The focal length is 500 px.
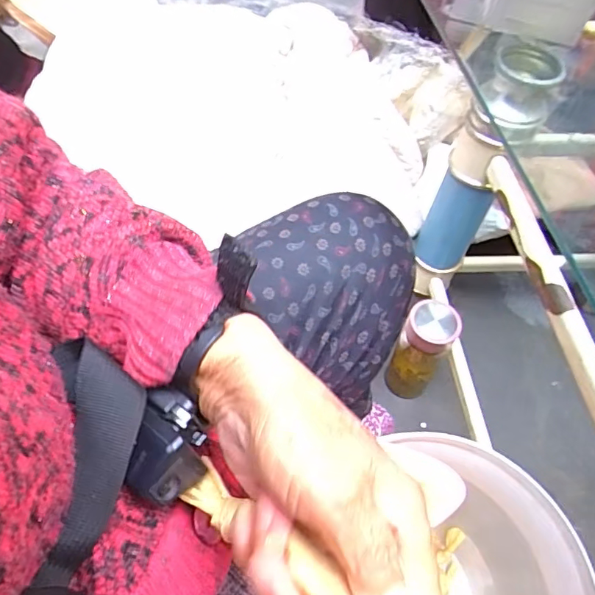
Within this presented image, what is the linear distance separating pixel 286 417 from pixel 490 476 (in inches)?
15.28

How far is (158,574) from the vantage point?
0.22 metres

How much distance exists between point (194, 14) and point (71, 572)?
1.07 meters

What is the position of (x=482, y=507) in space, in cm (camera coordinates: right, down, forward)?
(20.9, 23.6, 56.2)

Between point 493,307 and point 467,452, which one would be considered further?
point 493,307

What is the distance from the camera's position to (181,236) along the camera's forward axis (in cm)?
26.7

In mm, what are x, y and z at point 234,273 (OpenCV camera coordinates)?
(-28, -10, 218)

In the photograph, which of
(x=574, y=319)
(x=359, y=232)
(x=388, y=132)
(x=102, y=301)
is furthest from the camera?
(x=388, y=132)

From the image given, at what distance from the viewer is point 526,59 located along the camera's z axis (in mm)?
559

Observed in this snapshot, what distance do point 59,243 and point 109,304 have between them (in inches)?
1.73

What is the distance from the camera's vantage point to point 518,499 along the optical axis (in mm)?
492

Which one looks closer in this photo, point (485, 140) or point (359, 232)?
point (359, 232)

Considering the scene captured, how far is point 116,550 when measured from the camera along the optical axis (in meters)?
0.21

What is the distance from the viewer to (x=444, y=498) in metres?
0.45

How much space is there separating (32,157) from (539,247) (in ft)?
1.83

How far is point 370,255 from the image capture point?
1.202 ft

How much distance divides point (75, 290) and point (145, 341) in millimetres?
45

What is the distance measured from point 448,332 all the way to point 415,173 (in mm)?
317

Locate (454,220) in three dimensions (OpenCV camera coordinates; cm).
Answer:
(21.6, -10.6, 68.5)

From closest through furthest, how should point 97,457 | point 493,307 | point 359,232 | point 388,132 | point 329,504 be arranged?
1. point 329,504
2. point 97,457
3. point 359,232
4. point 388,132
5. point 493,307

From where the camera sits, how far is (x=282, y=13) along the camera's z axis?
94.1 cm

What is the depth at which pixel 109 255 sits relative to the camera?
0.781 ft

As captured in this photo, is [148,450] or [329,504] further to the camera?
[148,450]
